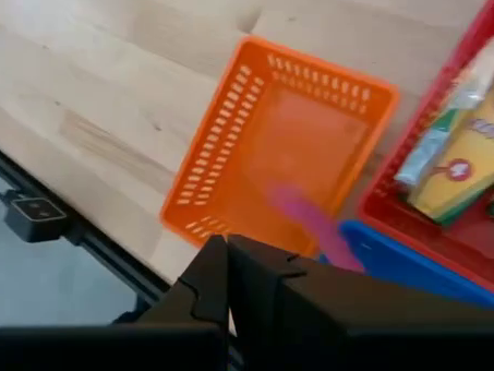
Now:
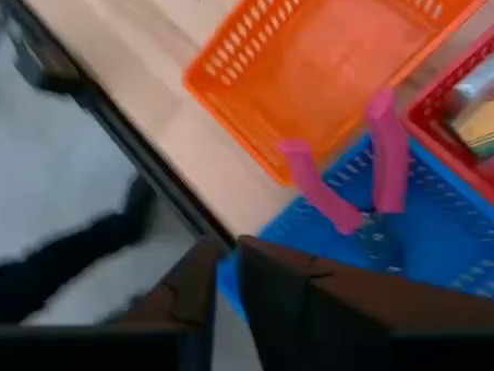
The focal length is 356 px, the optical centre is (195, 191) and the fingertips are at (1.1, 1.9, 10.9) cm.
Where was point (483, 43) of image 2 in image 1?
[408, 133]
